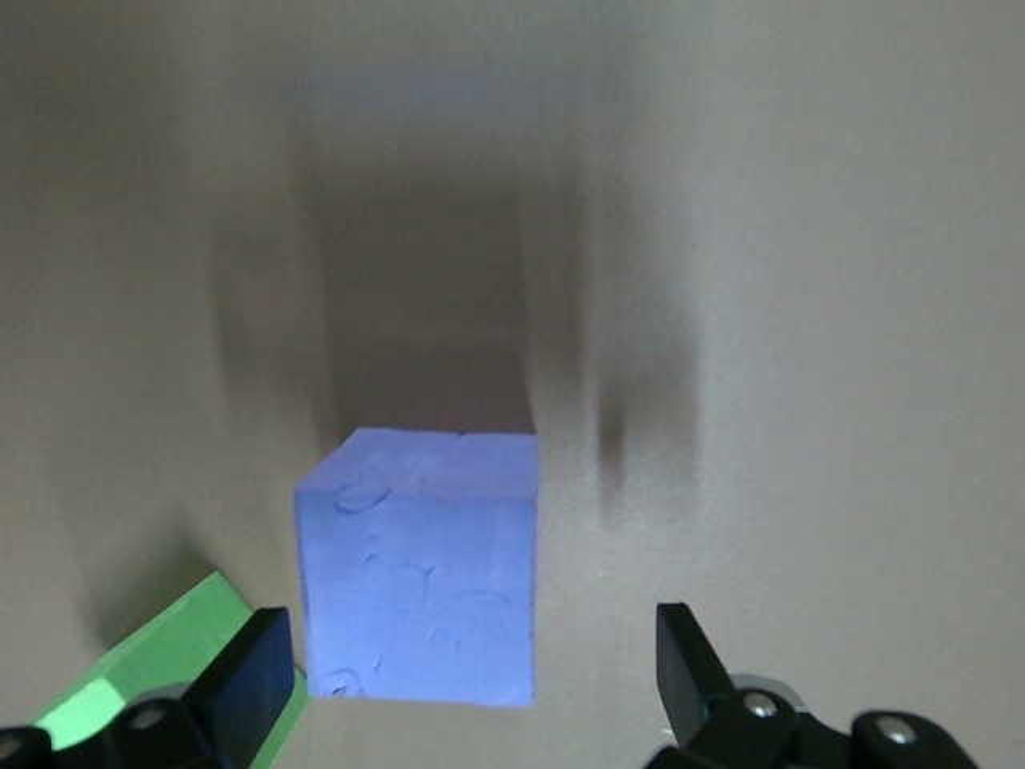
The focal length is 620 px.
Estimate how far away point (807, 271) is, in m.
0.190
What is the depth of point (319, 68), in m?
0.186
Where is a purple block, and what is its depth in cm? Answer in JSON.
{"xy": [418, 521], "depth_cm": 14.9}
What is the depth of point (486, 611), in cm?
15.2
